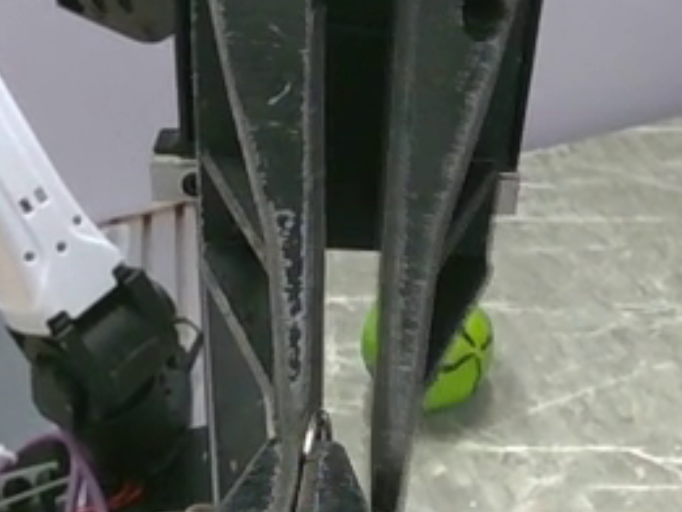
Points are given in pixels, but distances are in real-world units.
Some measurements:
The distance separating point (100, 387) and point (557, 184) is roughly 42.8 cm.
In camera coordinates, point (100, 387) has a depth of 57.8 cm.
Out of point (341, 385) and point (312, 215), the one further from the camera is point (341, 385).
